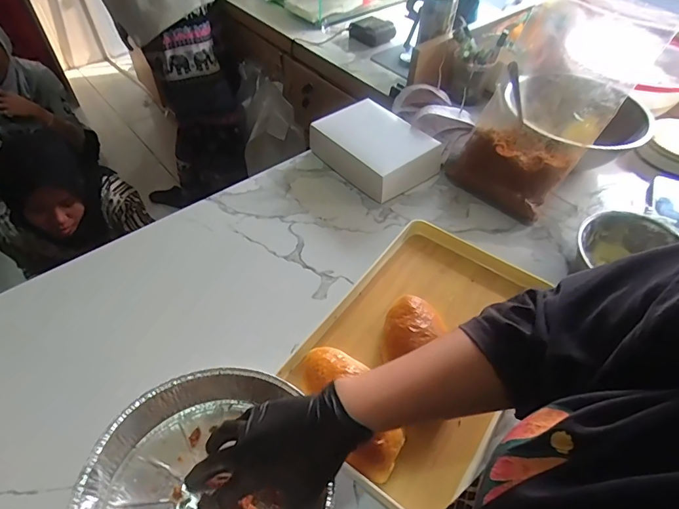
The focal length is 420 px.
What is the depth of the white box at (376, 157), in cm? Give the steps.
Edges: (321, 118), (424, 181)
Real span ~ 21.4 cm
Span in the image = sqrt((424 - 321)**2 + (181 - 118)**2) = 121 px
Depth = focal length * real span / span in the image = 420 * 21.4 / 121 = 74.3 cm
